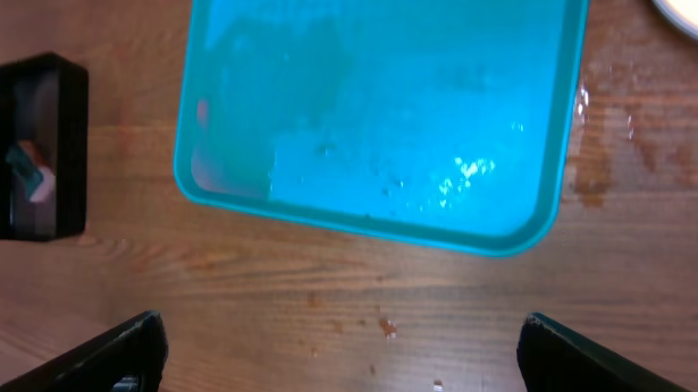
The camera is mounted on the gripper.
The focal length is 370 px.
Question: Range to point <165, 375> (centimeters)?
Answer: 46.9 cm

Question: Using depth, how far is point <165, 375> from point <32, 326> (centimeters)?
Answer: 30.0 cm

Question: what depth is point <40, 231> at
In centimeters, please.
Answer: 56.6 cm

